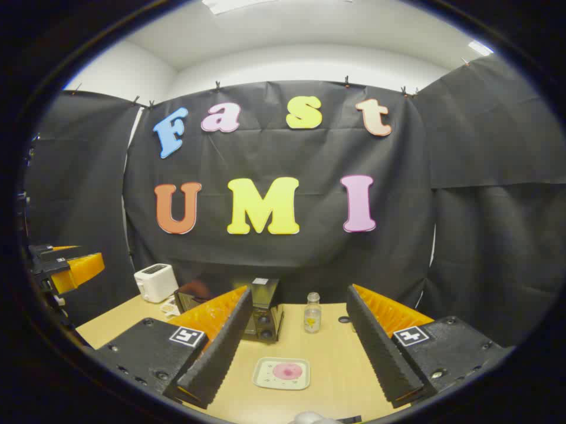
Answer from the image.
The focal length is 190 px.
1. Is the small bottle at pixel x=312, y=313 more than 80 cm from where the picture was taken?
no
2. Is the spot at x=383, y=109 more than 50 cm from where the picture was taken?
yes
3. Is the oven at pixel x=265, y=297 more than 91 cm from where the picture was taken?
no
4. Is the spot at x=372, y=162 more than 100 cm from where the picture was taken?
no
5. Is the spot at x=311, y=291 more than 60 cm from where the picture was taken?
yes
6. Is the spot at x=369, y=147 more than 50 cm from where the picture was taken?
yes
